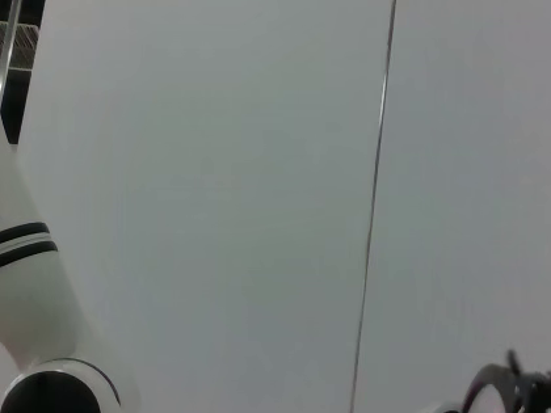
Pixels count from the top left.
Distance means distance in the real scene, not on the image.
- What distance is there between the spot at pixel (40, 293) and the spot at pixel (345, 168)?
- 16.7 in
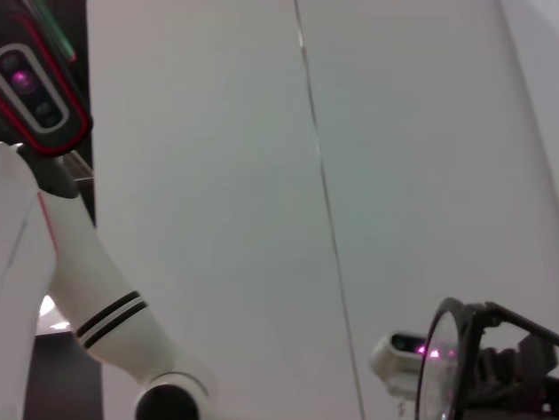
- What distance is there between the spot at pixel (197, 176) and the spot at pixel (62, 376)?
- 102.8 in
